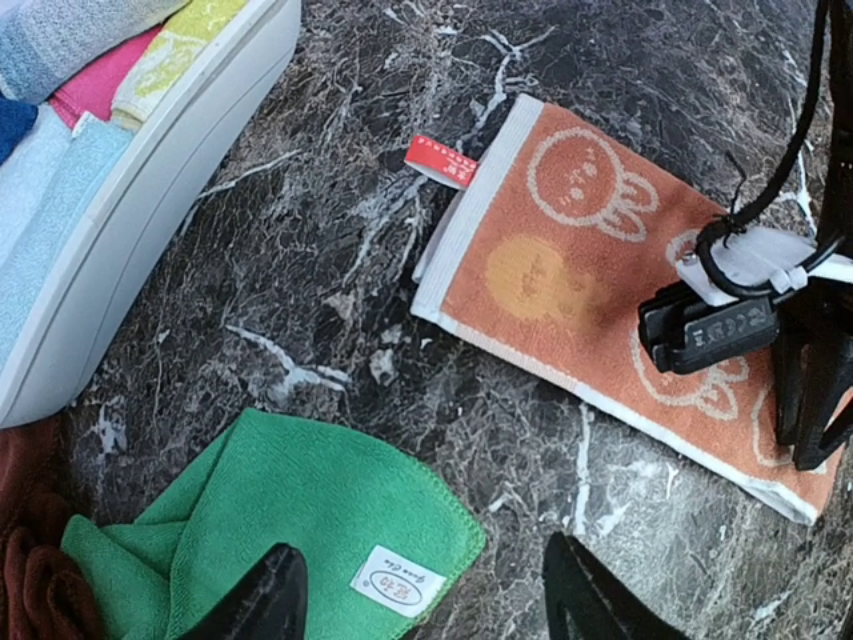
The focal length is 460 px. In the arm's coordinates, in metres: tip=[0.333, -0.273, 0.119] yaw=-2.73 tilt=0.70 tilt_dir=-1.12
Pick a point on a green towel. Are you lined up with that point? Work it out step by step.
Green towel: pixel (327, 490)
Going straight down, the gripper lands at: (433, 508)
Gap right in the image ≈ -0.047 m
Gap up in the image ≈ 0.009 m
Image right, in the arm's axes = (cos(yaw), sin(yaw)) = (cos(-2.73), sin(-2.73)) = (-0.916, -0.400)
Image up, in the arm's axes = (-sin(yaw), cos(yaw)) = (0.400, -0.916)
Move = gap right × image right + gap up × image up = -0.047 × (-0.916, -0.400) + 0.009 × (0.400, -0.916) = (0.047, 0.011) m
Target = tip + move = (0.333, -0.273) + (0.047, 0.011) = (0.380, -0.262) m
Distance to move = √(0.047² + 0.011²) = 0.048 m
Lined up (within 0.02 m)? 0.048 ≥ 0.02, so no
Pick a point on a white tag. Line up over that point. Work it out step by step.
White tag: pixel (389, 579)
Going straight down, the gripper lands at: (433, 508)
Gap right in the image ≈ -0.020 m
Gap up in the image ≈ -0.033 m
Image right, in the arm's axes = (cos(yaw), sin(yaw)) = (cos(-2.73), sin(-2.73)) = (-0.916, -0.400)
Image up, in the arm's axes = (-sin(yaw), cos(yaw)) = (0.400, -0.916)
Move = gap right × image right + gap up × image up = -0.020 × (-0.916, -0.400) + (-0.033) × (0.400, -0.916) = (0.005, 0.038) m
Target = tip + move = (0.333, -0.273) + (0.005, 0.038) = (0.338, -0.235) m
Distance to move = √(0.005² + 0.038²) = 0.038 m
Lined up to begin with (within 0.02 m)? 0.038 ≥ 0.02, so no
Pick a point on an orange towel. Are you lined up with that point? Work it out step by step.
Orange towel: pixel (567, 232)
Going straight down, the gripper lands at: (433, 508)
Gap right in the image ≈ 0.066 m
Gap up in the image ≈ 0.123 m
Image right, in the arm's axes = (cos(yaw), sin(yaw)) = (cos(-2.73), sin(-2.73)) = (-0.916, -0.400)
Image up, in the arm's axes = (-sin(yaw), cos(yaw)) = (0.400, -0.916)
Move = gap right × image right + gap up × image up = 0.066 × (-0.916, -0.400) + 0.123 × (0.400, -0.916) = (-0.011, -0.139) m
Target = tip + move = (0.333, -0.273) + (-0.011, -0.139) = (0.322, -0.412) m
Distance to move = √((-0.011)² + (-0.139)²) = 0.139 m
Lined up (within 0.02 m)? 0.139 ≥ 0.02, so no
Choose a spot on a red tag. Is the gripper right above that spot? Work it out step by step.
Red tag: pixel (436, 160)
Going straight down, the gripper lands at: (433, 508)
Gap right in the image ≈ 0.006 m
Gap up in the image ≈ 0.171 m
Image right, in the arm's axes = (cos(yaw), sin(yaw)) = (cos(-2.73), sin(-2.73)) = (-0.916, -0.400)
Image up, in the arm's axes = (-sin(yaw), cos(yaw)) = (0.400, -0.916)
Move = gap right × image right + gap up × image up = 0.006 × (-0.916, -0.400) + 0.171 × (0.400, -0.916) = (0.063, -0.159) m
Target = tip + move = (0.333, -0.273) + (0.063, -0.159) = (0.396, -0.432) m
Distance to move = √(0.063² + (-0.159)²) = 0.171 m
Lined up (within 0.02 m)? 0.171 ≥ 0.02, so no
